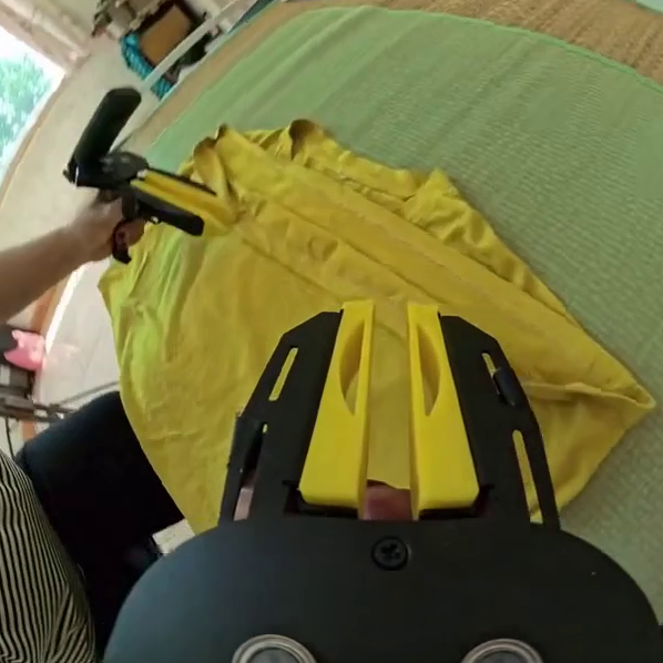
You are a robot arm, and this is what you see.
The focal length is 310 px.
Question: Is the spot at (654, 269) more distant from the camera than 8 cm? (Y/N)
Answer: Y

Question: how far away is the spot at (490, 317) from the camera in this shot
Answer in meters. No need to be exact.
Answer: 0.20

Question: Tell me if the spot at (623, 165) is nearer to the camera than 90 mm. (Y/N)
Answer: N

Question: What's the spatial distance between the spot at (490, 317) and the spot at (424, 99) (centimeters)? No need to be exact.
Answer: 28

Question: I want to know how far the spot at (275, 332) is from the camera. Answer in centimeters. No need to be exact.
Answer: 30

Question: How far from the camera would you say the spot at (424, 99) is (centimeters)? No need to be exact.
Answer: 29

